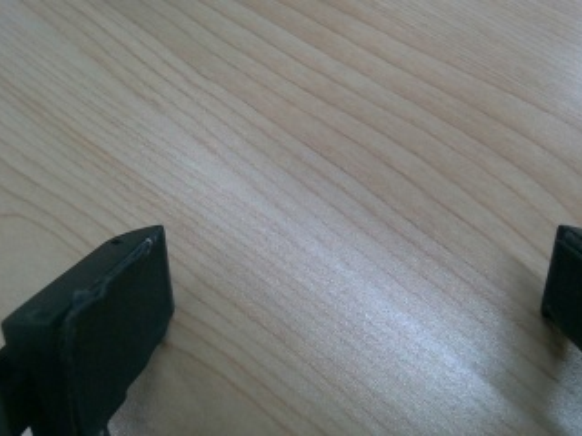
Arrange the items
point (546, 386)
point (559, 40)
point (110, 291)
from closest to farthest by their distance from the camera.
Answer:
1. point (110, 291)
2. point (546, 386)
3. point (559, 40)

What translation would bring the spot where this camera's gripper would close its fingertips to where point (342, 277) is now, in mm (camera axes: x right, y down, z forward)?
(-4, 9, -10)

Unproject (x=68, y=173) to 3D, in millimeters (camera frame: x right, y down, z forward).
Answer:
(-66, -13, 123)

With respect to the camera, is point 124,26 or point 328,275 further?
point 124,26

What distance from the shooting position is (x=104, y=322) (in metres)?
0.063

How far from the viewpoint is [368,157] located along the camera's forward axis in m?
0.117

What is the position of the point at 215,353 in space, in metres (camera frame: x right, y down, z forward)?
(-0.018, 0.032, 0.095)

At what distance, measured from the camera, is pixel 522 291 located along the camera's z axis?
0.095 metres

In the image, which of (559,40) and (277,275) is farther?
(559,40)

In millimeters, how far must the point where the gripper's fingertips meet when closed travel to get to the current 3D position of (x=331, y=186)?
17

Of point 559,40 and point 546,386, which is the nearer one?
point 546,386

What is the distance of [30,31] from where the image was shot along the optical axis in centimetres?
15.4

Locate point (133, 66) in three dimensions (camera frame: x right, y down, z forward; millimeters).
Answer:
(-55, -53, 142)

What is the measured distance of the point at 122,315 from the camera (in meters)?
0.068

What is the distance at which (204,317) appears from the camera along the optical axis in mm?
100

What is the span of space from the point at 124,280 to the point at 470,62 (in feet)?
0.418

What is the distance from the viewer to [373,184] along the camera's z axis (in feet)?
0.370

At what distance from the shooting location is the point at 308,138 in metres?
0.122

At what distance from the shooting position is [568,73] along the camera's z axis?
12.7 cm

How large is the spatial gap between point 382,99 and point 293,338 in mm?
81

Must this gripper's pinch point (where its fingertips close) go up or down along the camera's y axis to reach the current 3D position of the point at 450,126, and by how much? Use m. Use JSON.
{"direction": "up", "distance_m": 0.035}

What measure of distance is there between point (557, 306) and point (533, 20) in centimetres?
11.2

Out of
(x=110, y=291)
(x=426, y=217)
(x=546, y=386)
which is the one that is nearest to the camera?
(x=110, y=291)

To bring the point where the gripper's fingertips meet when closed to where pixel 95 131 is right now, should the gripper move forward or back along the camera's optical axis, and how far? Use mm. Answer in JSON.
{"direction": "forward", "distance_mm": 18}

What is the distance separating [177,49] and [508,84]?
115mm

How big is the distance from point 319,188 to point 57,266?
73 mm
